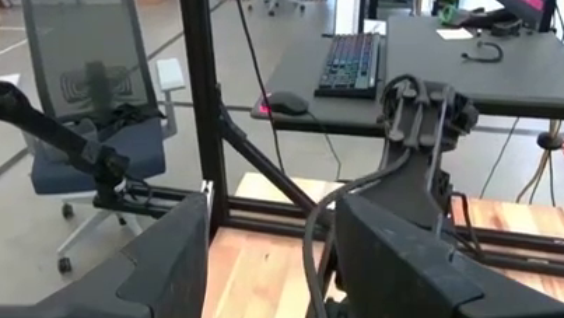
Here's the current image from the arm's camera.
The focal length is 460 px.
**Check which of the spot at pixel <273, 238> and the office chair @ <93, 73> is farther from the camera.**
The office chair @ <93, 73>.

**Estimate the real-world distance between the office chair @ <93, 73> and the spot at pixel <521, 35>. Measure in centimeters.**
156.5 centimeters.

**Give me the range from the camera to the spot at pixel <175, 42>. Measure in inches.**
166.1 inches.

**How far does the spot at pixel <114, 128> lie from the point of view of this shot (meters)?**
1.824 meters.

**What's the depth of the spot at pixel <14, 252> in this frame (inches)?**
77.5 inches.

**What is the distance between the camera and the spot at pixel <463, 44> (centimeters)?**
126.6 centimeters.

